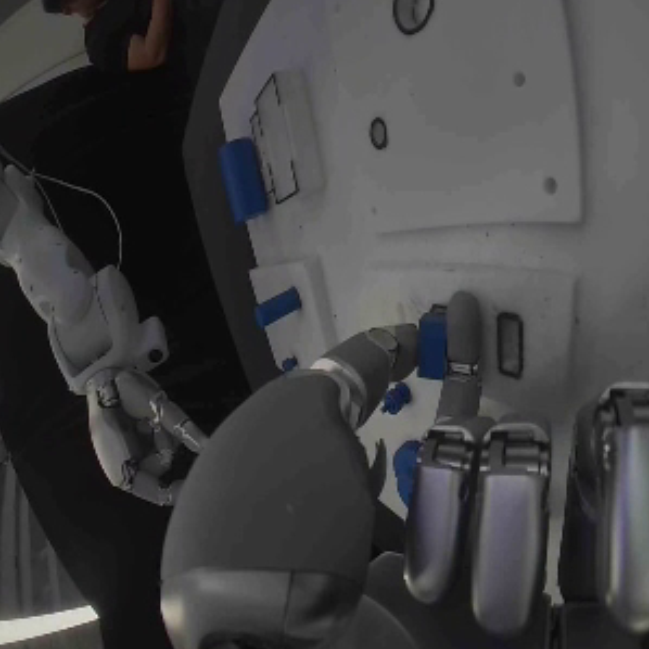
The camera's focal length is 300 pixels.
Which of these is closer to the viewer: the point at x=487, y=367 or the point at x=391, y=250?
The point at x=487, y=367.
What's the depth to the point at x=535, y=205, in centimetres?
8.1 centimeters.
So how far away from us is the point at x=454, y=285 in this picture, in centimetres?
12.3 centimeters.
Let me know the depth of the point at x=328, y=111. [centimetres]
17.1 centimeters.
